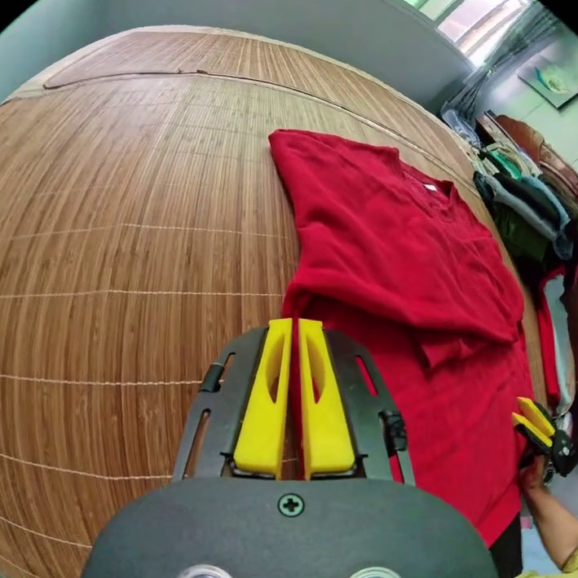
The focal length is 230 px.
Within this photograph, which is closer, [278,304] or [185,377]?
[185,377]

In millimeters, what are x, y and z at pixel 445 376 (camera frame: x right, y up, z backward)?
(207, -107, -245)

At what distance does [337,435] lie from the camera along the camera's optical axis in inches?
2.47

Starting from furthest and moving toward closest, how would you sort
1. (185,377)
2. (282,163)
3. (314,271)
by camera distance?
(282,163) → (314,271) → (185,377)

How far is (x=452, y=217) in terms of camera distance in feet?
1.467

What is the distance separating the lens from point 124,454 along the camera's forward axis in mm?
115

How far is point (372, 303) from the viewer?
210 millimetres

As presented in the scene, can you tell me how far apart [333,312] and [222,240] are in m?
0.127

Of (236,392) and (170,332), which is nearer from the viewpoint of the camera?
(236,392)

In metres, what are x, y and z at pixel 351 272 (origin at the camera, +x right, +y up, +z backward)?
(0.058, 0.016, -0.210)

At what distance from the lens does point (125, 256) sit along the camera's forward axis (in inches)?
7.01

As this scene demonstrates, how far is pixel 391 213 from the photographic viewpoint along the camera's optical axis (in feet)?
1.026

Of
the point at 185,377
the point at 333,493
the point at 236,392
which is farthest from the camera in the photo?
the point at 185,377

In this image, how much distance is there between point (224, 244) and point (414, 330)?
224mm

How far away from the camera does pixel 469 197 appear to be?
0.634m

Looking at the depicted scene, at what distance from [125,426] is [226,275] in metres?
0.152

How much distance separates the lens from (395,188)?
0.362 metres

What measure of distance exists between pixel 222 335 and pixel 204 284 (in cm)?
4.8

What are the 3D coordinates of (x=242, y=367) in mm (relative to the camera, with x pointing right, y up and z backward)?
(-19, -31, -88)

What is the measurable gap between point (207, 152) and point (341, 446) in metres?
0.325

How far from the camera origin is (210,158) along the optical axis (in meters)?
0.259

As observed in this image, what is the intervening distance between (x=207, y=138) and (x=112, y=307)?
0.252m

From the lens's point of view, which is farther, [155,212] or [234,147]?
[234,147]
